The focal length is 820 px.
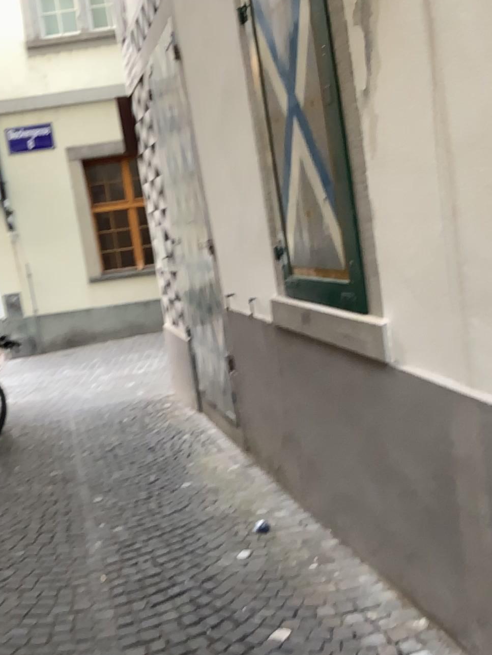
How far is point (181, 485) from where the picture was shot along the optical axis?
4874mm

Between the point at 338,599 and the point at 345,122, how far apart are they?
5.66 ft

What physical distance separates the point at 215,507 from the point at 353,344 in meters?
1.68

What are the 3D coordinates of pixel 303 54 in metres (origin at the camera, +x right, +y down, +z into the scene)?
(0.20, -0.97, 3.01)

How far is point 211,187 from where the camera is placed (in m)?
4.79

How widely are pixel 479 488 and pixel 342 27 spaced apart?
4.84 feet

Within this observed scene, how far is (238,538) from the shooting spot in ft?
12.7

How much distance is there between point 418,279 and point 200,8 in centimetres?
253

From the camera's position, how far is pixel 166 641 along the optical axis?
2953 millimetres

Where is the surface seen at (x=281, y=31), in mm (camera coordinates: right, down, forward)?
(131, -1127, 3219)

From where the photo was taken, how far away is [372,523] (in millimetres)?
3170

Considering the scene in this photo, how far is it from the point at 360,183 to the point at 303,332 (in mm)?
948

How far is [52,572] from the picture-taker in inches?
147

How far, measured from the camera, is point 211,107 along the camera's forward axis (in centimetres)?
444

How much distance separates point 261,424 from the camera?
470cm

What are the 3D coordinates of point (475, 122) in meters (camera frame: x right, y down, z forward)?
(0.55, -0.49, 2.02)

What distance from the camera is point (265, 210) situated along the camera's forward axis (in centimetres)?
380
